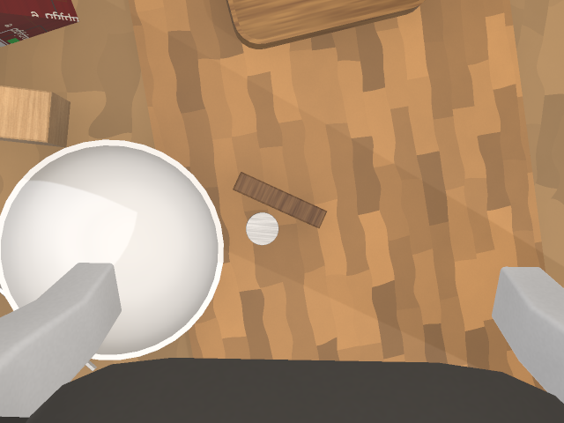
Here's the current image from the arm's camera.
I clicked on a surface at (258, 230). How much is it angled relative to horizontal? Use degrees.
0°.

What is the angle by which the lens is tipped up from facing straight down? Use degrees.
7°.

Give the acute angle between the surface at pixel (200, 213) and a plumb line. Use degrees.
37°.

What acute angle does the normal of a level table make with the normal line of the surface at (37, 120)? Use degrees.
0°.

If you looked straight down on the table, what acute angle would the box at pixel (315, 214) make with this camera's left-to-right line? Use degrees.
24°.

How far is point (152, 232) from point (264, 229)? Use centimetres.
7 cm.

